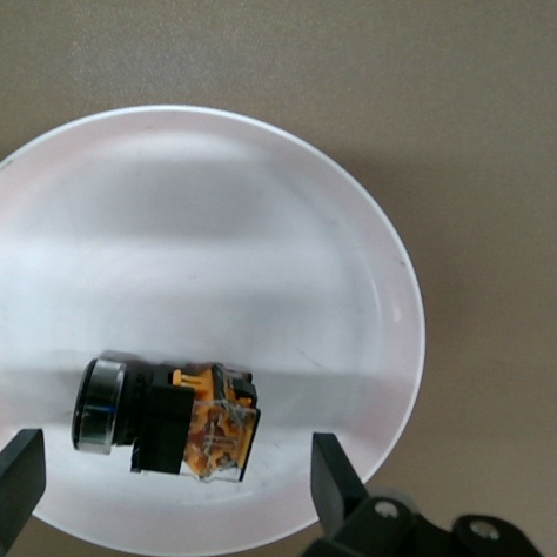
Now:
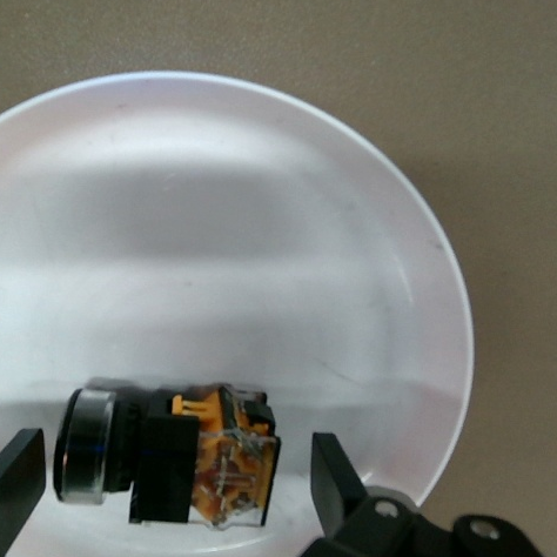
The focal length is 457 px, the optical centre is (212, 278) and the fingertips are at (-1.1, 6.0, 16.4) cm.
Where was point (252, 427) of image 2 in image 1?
[237, 400]
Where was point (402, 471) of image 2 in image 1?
[360, 448]
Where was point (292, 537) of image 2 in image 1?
[264, 498]
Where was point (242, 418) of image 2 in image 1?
[230, 392]
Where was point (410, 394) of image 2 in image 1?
[372, 385]
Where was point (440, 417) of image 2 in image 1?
[394, 407]
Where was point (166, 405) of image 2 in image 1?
[167, 377]
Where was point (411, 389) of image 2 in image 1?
[373, 381]
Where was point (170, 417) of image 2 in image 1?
[170, 387]
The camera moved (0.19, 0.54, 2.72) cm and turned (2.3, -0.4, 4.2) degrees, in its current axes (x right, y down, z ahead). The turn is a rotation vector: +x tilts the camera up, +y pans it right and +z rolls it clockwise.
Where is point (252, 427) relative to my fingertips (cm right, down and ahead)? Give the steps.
Match in image 1: (237, 400)
Lens distortion: small
Without the rotation = (237, 400) rotated by (-2.3, 0.4, -4.2) degrees = (250, 418)
Shift in y = 418 - 427 = -9 px, too small to triangulate
Depth by eye ~ 14.4 cm
Right of the camera = (x - centre x) * depth / focal length = (252 - 212) * 14.4 / 457 = 1.3 cm
Down from the camera = (y - centre y) * depth / focal length = (427 - 278) * 14.4 / 457 = 4.7 cm
From the fingertips = (right, down, depth) - fingertips = (1.3, 4.7, 14.4) - (-1.1, 6.0, 16.4) = (2.4, -1.3, -2.0) cm
Between the fingers? maybe
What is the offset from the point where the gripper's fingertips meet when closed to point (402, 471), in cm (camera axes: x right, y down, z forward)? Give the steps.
Match in image 1: (360, 448)
Lens distortion: small
Without the rotation = (360, 448) rotated by (-2.3, 0.4, -4.2) degrees = (379, 458)
Shift in x = 379 - 402 = -23 px
Pixels from centre = 379 - 212 = 167 px
Depth = (focal length * move right - pixels from centre * move ahead) / shift = (457 * 0.19 - 167 * 2.72) / (-23) = (86.83 - 454.24) / (-23) = -367.41 / (-23) = 16.0 cm
Right of the camera ~ 6.7 cm
Down from the camera ~ 6.9 cm
From the fingertips = (right, down, depth) - fingertips = (6.7, 6.9, 16.0) - (-1.1, 6.0, 16.4) = (7.8, 0.9, -0.4) cm
Between the fingers? no
